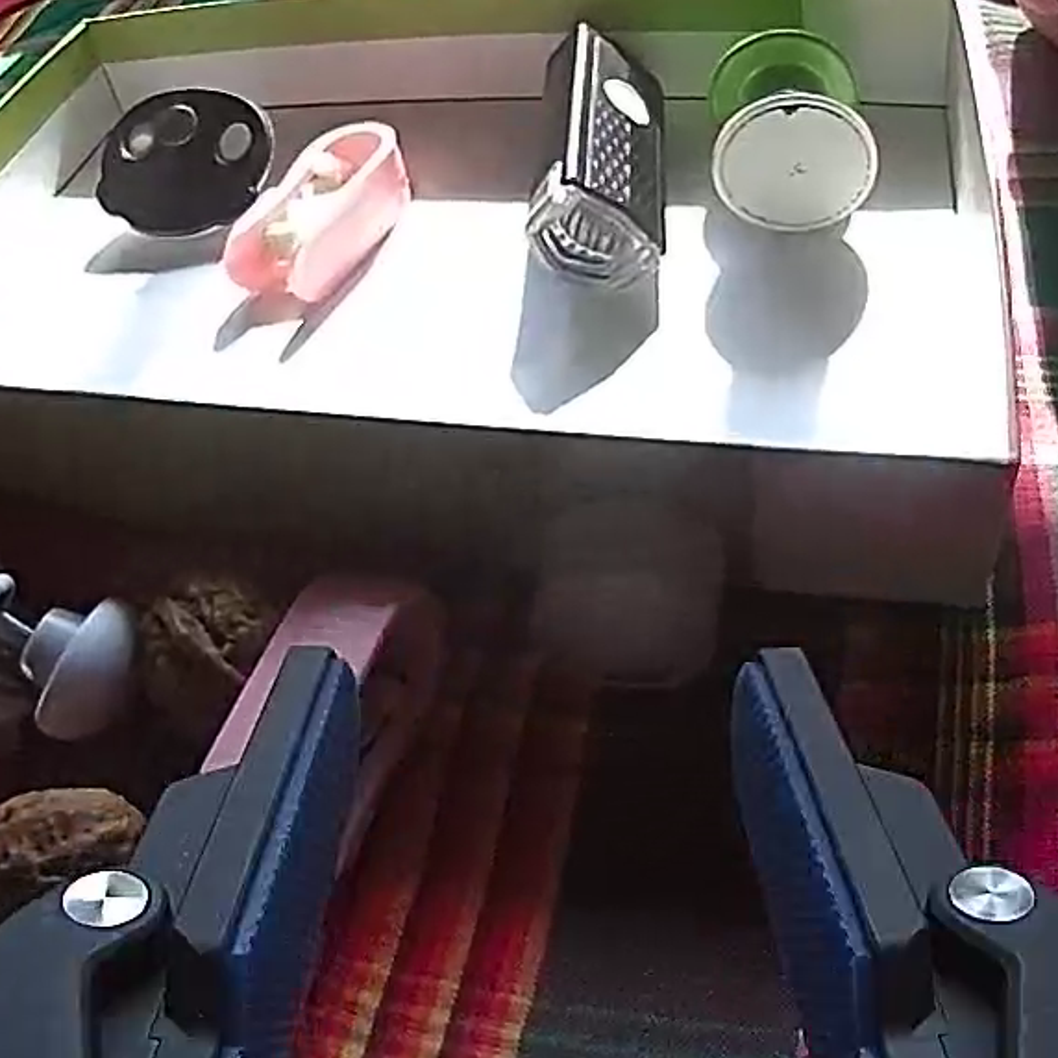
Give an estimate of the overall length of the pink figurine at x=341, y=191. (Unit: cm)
4.8 centimetres
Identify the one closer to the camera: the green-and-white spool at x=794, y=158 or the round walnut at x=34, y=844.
the round walnut
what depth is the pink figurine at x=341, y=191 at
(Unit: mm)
249 millimetres
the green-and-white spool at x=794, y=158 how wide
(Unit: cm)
3.2 centimetres
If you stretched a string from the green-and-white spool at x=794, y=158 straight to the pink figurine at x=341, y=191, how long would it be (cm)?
9.9 centimetres
